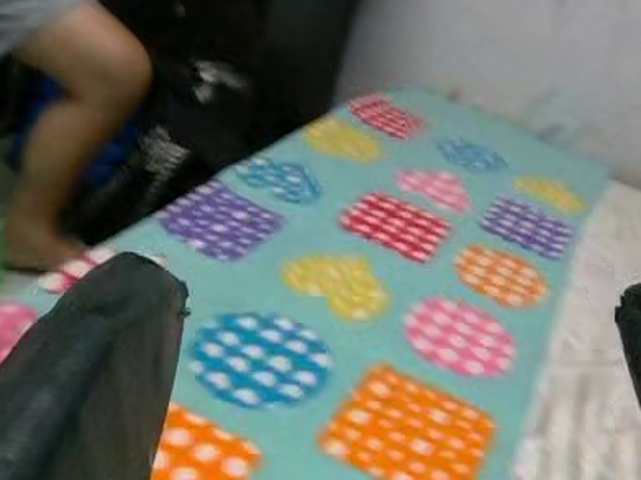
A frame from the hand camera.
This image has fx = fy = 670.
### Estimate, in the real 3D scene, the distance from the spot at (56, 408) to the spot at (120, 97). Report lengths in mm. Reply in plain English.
The distance is about 1011 millimeters.

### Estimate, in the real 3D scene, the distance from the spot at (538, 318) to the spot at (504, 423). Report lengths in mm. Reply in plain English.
The distance is about 204 millimeters.

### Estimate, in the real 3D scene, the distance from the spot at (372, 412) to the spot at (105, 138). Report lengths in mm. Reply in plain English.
The distance is about 670 millimeters.

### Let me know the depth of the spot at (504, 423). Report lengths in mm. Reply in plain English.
619 millimeters from the camera.

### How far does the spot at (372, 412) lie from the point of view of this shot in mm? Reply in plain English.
Around 593 millimeters.

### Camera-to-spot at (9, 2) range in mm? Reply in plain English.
933 millimeters, roughly.

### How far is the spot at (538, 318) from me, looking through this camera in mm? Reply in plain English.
About 786 millimeters from the camera.

